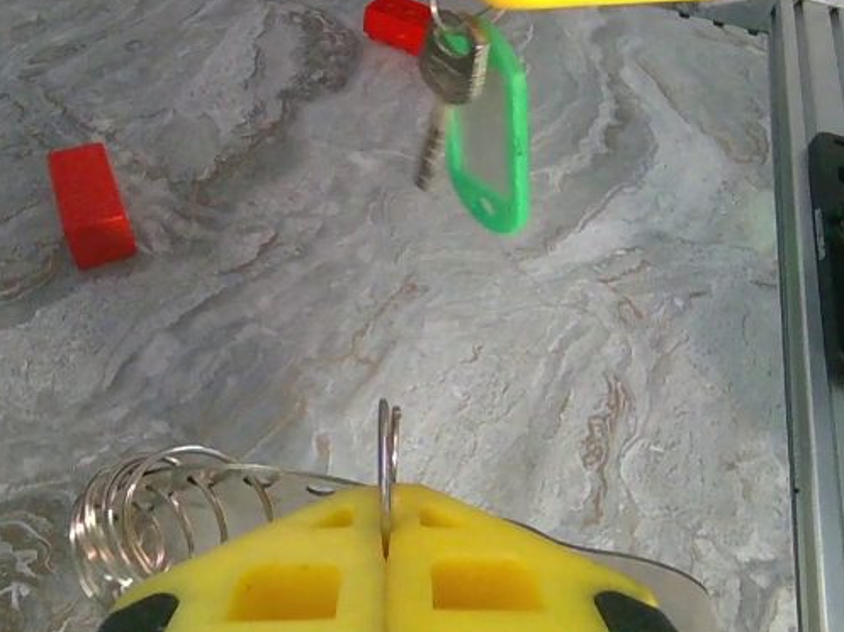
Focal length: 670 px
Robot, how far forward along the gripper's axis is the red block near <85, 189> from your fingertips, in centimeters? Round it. 25cm
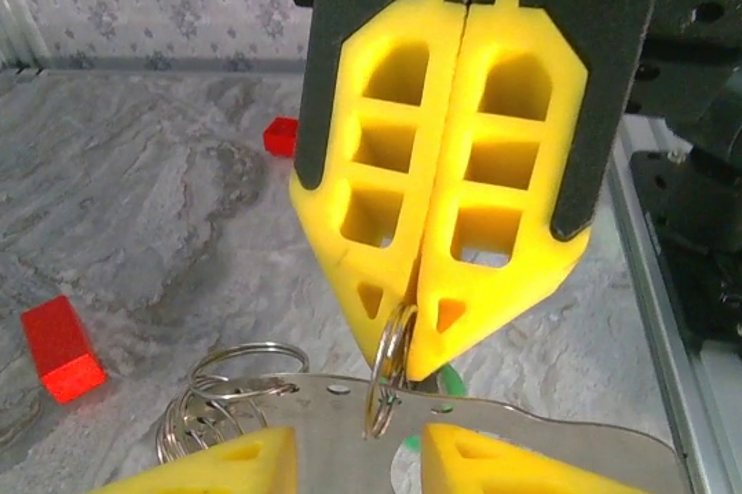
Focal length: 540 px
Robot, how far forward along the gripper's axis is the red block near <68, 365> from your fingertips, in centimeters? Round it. 18cm
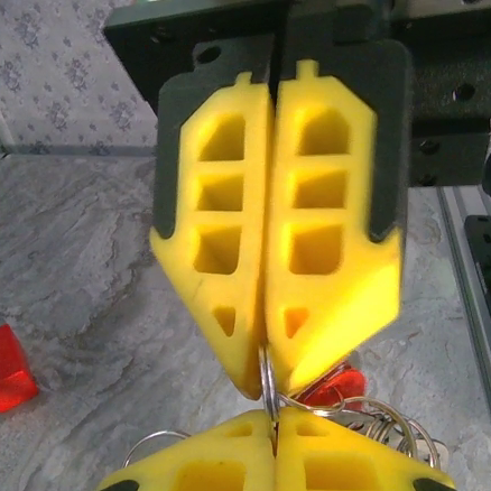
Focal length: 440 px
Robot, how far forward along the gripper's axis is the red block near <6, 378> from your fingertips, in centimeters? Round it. 18cm
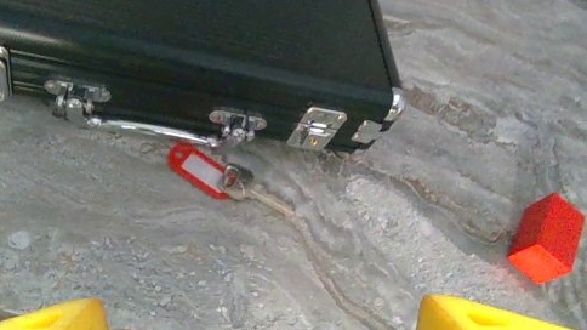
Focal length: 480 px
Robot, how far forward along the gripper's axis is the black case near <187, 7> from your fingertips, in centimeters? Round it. 22cm
